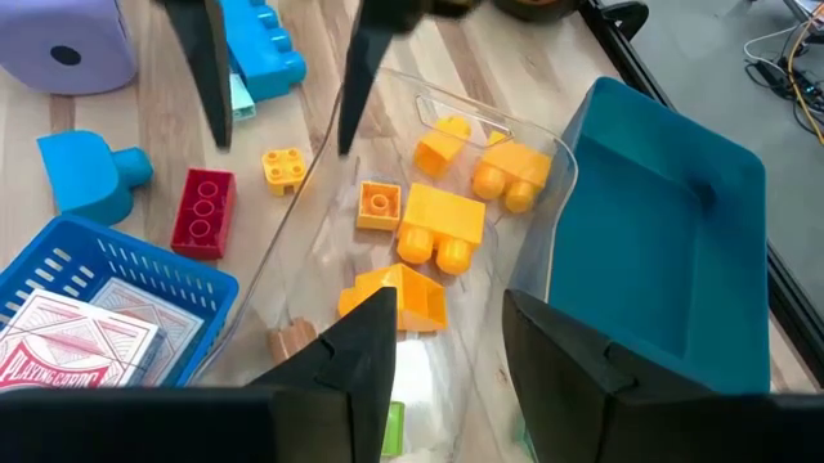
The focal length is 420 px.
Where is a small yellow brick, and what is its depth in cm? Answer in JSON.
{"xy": [285, 167], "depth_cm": 33.6}
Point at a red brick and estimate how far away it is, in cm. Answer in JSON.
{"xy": [204, 211], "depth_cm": 30.7}
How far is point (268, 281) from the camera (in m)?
0.31
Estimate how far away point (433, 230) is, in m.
0.32
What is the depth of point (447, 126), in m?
0.38
